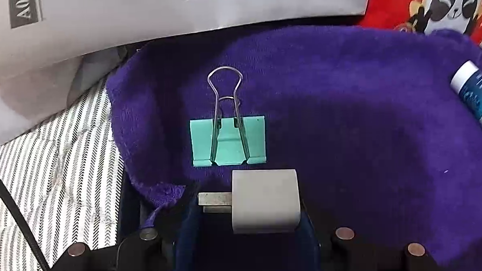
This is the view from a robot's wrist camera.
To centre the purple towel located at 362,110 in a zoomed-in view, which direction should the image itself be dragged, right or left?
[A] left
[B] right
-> A
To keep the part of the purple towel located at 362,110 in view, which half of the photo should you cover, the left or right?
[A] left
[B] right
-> A
